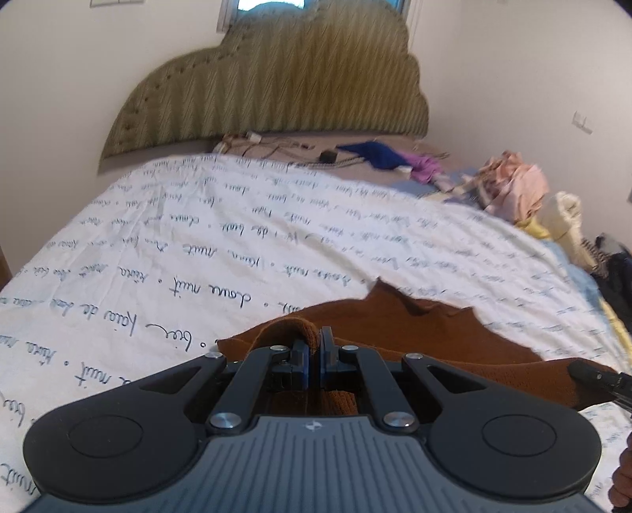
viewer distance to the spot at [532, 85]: 137.9 centimeters.
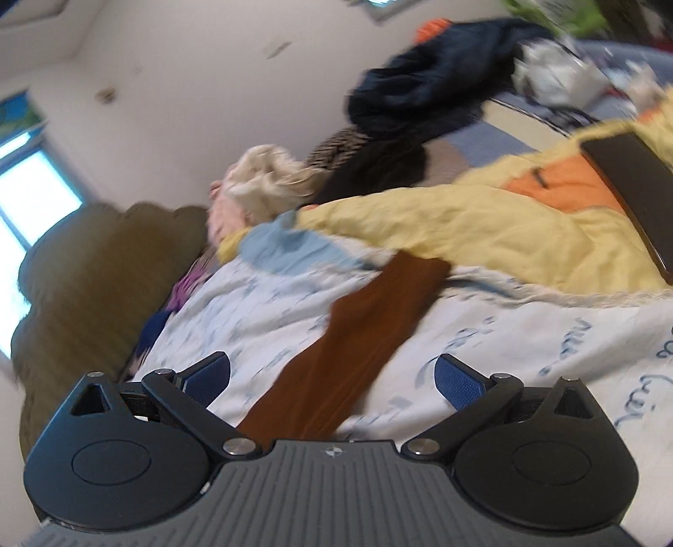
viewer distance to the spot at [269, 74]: 163.5 centimeters.
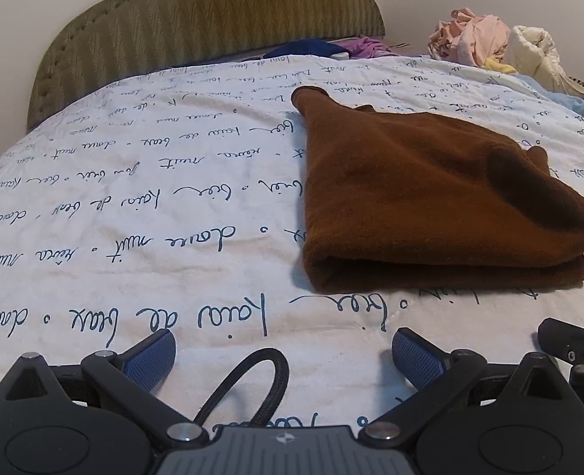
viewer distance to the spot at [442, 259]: 16.5 centimeters.
